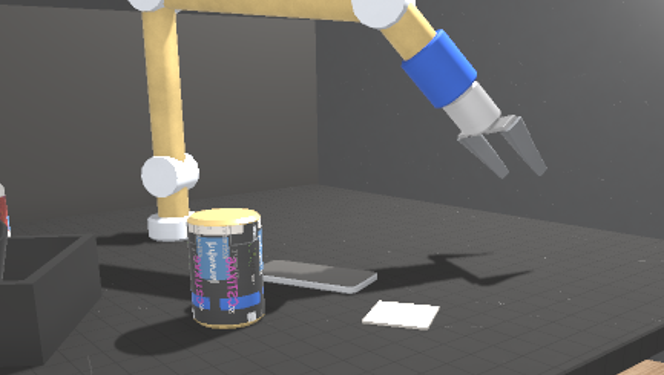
1. Camera distance of the tile seen at (402, 316)? Roughly is fine.
662 millimetres.
2. Which one is closer up, the phone seen at (318, 276) or the surface at (259, 35)?
The phone seen at (318, 276).
3. Farther one, the can seen at (226, 267) or the surface at (371, 277)?
The surface at (371, 277).
4. Distance from the phone seen at (318, 276) to the can seen at (226, 267)? Roughly is fine.
189 millimetres.
5. Can you tell how far the surface at (166, 133) is from the camera? Roughly is fine.
1015 millimetres.
6. Find the depth of the surface at (233, 286). Roughly is fine.
629 millimetres.
